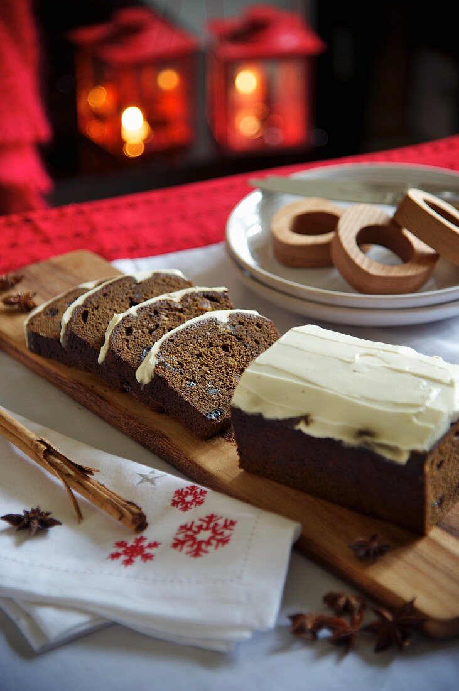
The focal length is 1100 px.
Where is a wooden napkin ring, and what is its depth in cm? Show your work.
Location: (388, 237)
Edge pixels: (338, 227), (426, 280)
Apparent span = √((426 - 338)² + (280 - 227)²) = 103 px
Real span ≈ 6.9 cm
Distance from the camera = focal length · real span / apparent span = 1100 · 6.9 / 103 = 73.7 cm
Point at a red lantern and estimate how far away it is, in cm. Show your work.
Location: (135, 83)
Edge pixels: (125, 8), (145, 152)
Apparent span = √((145 - 125)² + (152 - 8)²) = 145 px
Real span ≈ 20.2 cm
Distance from the camera = focal length · real span / apparent span = 1100 · 20.2 / 145 = 153.2 cm
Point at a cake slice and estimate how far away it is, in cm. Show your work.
Location: (203, 366)
Edge pixels: (162, 406), (257, 312)
Apparent span = √((257 - 162)² + (406 - 312)²) = 134 px
Real span ≈ 8.1 cm
Distance from the camera = focal length · real span / apparent span = 1100 · 8.1 / 134 = 66.5 cm
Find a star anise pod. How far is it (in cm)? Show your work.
Location: (394, 626)
Edge pixels: (376, 639), (413, 614)
Apparent span = √((413 - 376)² + (639 - 614)²) = 45 px
Real span ≈ 2.2 cm
Distance from the camera = focal length · real span / apparent span = 1100 · 2.2 / 45 = 53.8 cm
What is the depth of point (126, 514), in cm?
59.4
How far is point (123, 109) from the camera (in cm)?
154.5
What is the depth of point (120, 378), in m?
0.685
